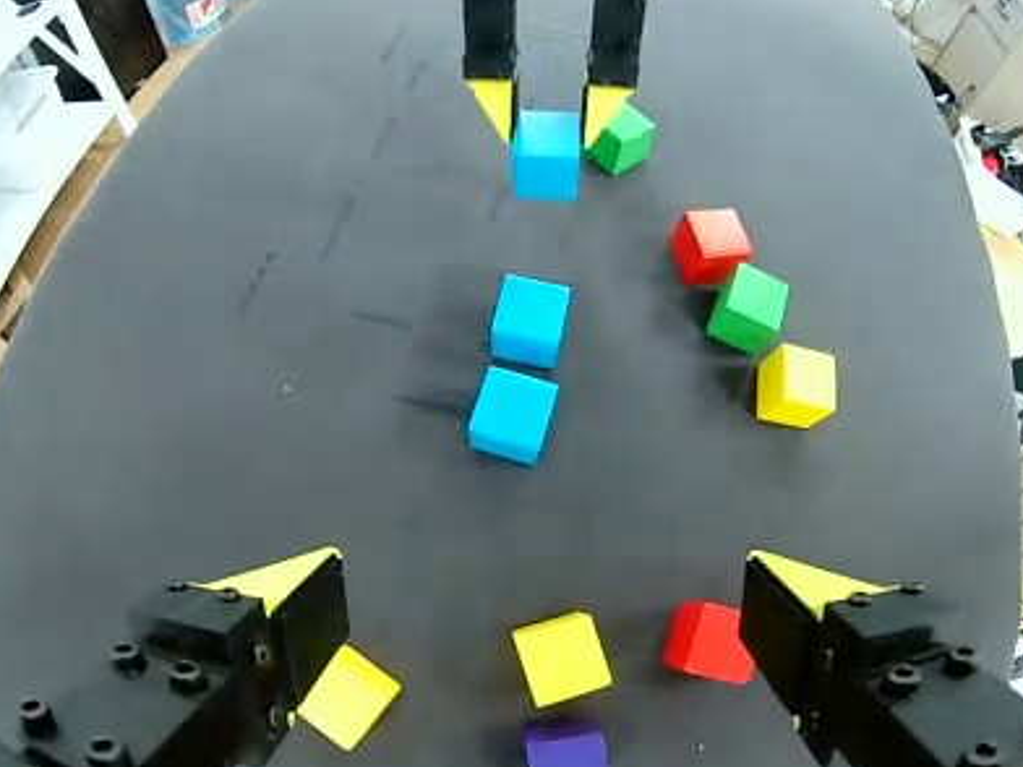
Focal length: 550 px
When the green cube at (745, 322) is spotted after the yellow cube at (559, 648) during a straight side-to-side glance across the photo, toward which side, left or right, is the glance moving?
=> right
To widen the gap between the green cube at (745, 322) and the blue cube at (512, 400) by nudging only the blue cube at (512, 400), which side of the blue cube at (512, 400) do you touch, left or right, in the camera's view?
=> right
